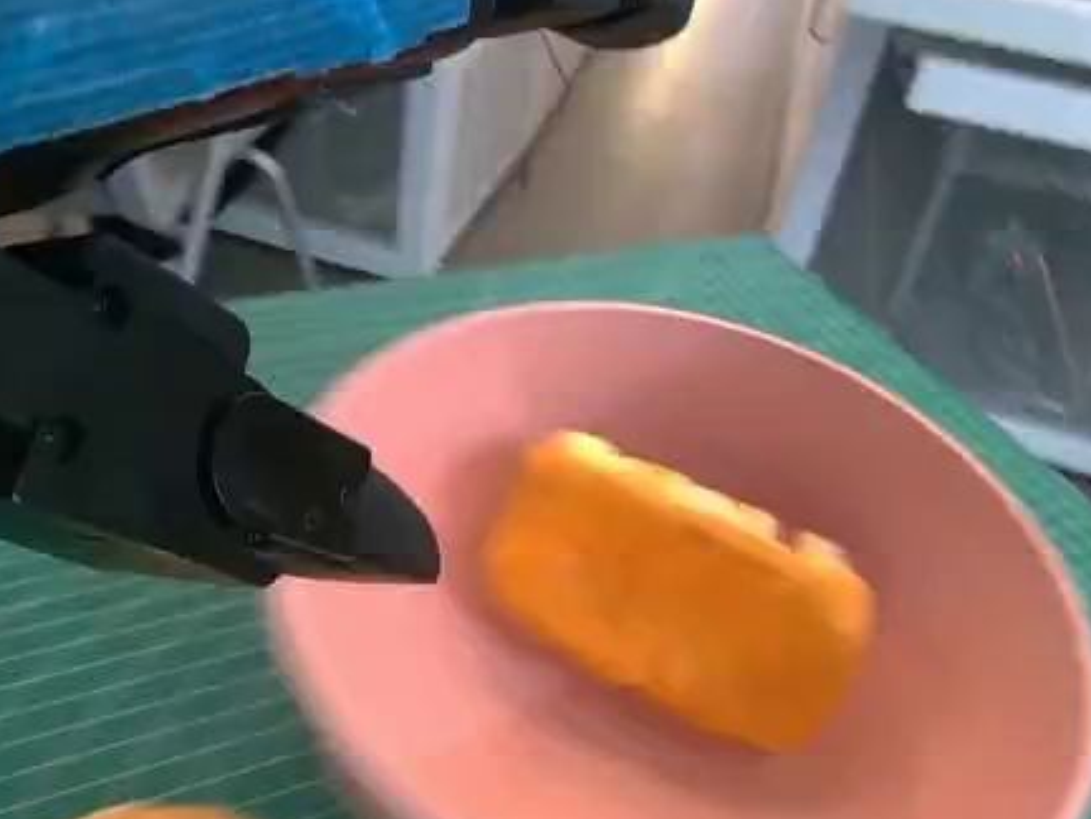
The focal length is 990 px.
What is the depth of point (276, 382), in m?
0.422
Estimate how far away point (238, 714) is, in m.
0.290
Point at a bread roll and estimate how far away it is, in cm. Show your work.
Position in the image: (667, 587)
Edges: (507, 510), (852, 677)
Size in pixels = sqrt((852 - 507)^2 + (677 - 510)^2) = 383 px
Real size: about 9.9 cm
Depth = focal length * real size / size in pixels = 990 * 9.9 / 383 = 25.6 cm
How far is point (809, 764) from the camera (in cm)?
24.4
